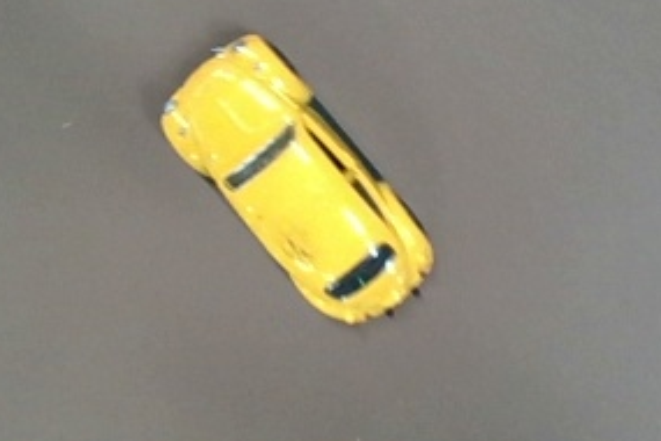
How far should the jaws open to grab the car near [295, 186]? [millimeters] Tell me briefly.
The car near [295, 186] measures 43 mm across.
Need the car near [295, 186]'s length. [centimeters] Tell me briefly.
The longest measurement of the car near [295, 186] is around 10 cm.
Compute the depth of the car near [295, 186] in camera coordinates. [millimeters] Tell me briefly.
The car near [295, 186] lies at roughly 282 mm from the camera.
